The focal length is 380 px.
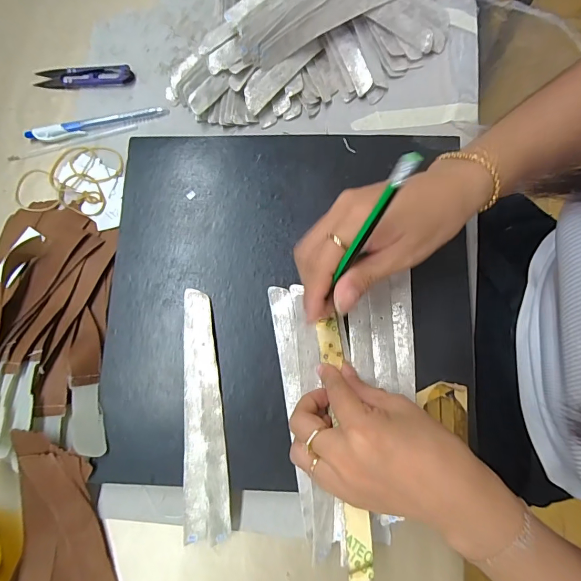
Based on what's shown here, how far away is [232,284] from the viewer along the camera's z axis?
32.9 centimetres

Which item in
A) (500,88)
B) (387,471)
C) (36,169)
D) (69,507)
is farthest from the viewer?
(500,88)

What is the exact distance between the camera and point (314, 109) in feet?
1.242

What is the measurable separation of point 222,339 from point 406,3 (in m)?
0.364

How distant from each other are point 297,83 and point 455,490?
1.185 feet

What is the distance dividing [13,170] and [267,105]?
0.834 ft

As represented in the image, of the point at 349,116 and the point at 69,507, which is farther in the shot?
the point at 349,116

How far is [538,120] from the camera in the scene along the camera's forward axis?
0.934 ft

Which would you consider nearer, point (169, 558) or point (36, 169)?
point (169, 558)

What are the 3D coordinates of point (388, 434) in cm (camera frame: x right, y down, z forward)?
(5.9, 8.7, 23.0)

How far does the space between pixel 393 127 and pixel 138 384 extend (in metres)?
0.334

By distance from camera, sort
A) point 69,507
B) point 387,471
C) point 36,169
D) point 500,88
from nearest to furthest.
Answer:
point 387,471, point 69,507, point 36,169, point 500,88

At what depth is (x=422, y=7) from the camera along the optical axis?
0.378 meters

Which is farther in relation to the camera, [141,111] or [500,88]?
[500,88]

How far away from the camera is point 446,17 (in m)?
0.390

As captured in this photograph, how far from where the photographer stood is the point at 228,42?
0.361 metres

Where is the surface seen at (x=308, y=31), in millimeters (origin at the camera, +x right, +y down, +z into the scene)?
(17, -240, 355)

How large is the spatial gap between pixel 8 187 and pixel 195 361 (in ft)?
0.841

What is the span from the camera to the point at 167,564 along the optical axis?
0.310 metres

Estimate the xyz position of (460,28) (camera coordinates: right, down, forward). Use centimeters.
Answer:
(17.5, -26.9, 39.4)

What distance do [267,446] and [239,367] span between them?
66mm

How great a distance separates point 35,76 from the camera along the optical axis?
39.2 centimetres

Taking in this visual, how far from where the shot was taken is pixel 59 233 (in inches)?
13.56
